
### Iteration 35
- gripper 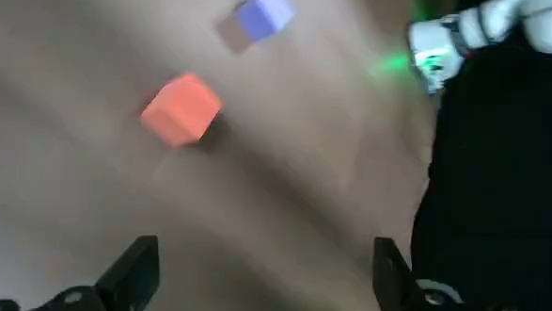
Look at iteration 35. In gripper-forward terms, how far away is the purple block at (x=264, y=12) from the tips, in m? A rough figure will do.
0.38


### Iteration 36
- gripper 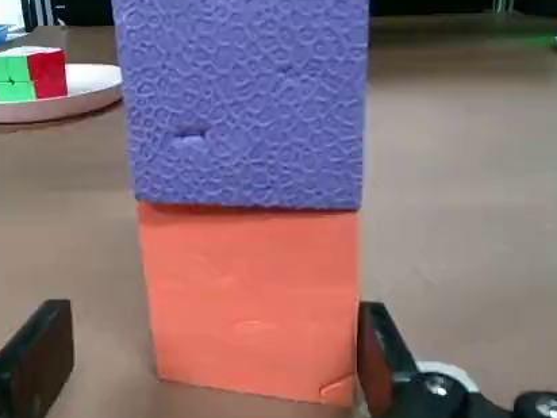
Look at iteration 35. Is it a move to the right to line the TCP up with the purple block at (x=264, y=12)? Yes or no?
no

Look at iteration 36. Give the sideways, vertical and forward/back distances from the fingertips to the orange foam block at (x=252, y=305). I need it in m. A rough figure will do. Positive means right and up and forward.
0.01, 0.01, -0.01

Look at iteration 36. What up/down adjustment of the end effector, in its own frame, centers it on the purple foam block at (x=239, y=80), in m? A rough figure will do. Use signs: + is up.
0.07

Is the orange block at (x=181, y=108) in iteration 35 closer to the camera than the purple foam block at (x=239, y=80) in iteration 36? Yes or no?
no

